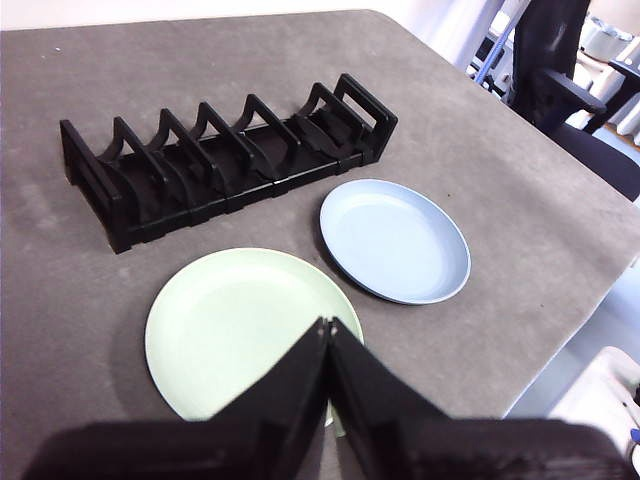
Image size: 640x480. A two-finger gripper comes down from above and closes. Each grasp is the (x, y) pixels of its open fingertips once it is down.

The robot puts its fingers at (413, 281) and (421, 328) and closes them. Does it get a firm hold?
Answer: Yes

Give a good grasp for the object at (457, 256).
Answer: [[415, 284], [416, 324]]

